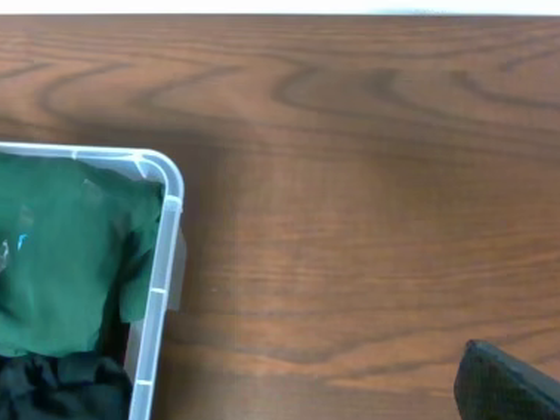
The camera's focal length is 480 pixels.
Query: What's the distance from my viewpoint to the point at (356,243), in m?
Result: about 0.42 m
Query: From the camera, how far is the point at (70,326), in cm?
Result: about 26 cm
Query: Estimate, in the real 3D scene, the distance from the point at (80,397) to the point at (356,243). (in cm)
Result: about 25 cm
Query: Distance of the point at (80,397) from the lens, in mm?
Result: about 256 mm
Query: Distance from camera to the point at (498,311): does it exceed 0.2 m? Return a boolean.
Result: true
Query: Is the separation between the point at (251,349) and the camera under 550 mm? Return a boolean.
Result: true
